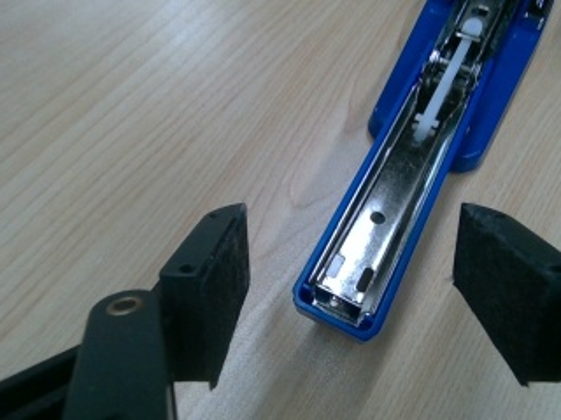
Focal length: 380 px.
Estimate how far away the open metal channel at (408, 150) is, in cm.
12.1
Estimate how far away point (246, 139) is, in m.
0.169
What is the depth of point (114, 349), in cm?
5.6
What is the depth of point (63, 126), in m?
0.176
